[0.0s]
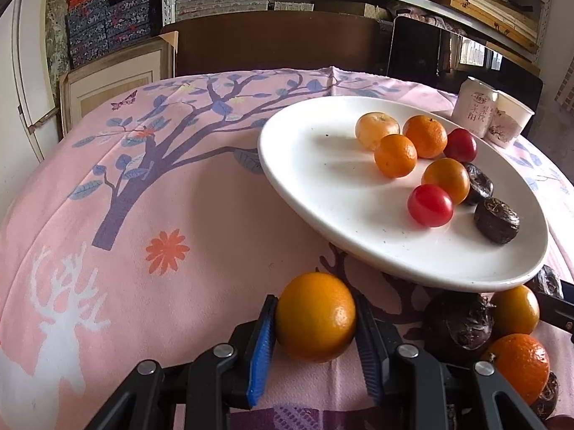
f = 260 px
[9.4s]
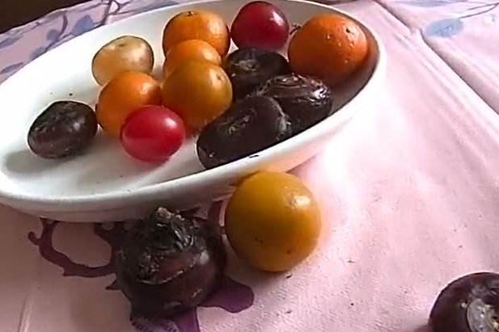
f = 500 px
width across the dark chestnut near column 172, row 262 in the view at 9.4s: 0.040 metres.
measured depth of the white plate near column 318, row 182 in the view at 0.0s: 0.189 metres.
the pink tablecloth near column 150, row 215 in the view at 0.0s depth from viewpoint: 0.162 metres.
